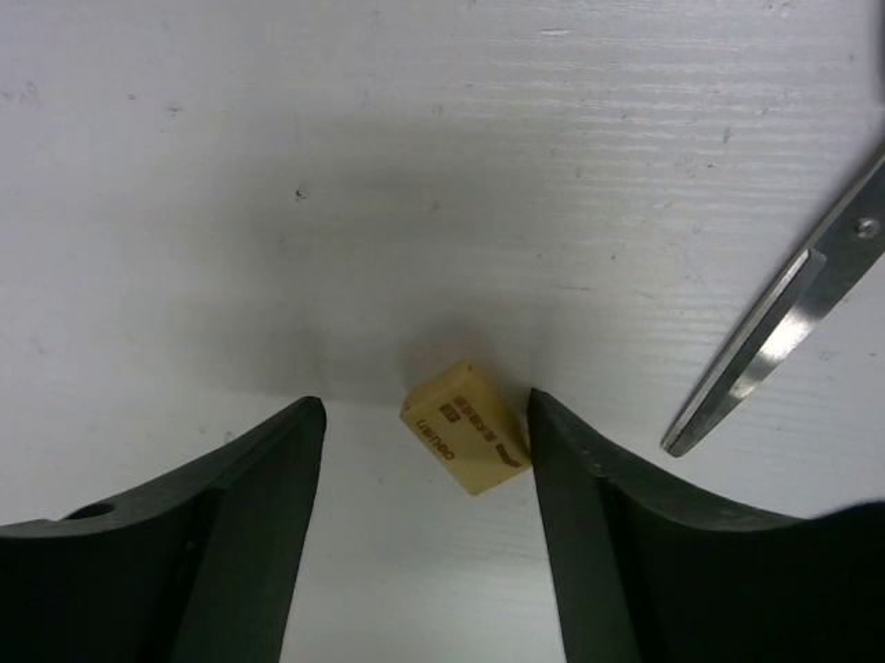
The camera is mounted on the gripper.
Measured against the claw, the black-handled scissors at <775, 339> lie right.
The picture puts the black-handled scissors at <775, 339> at a depth of 13.4 centimeters.
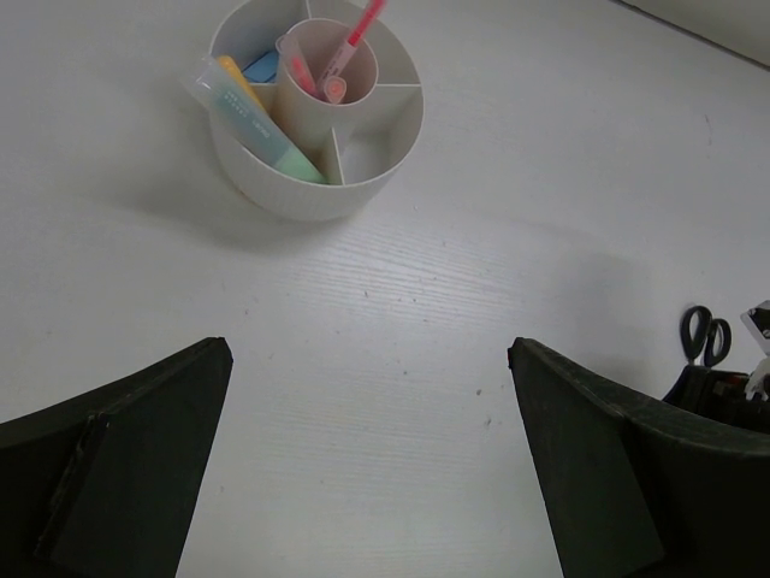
Measured against the claw, the pink pen at <343, 54> lies left.
The picture puts the low round white divided cup at <315, 193> at a depth of 31.5 centimeters.
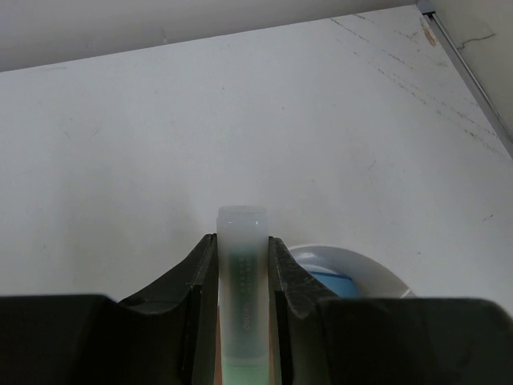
The picture puts the green highlighter at <242, 277> at a depth of 12.6 centimeters.
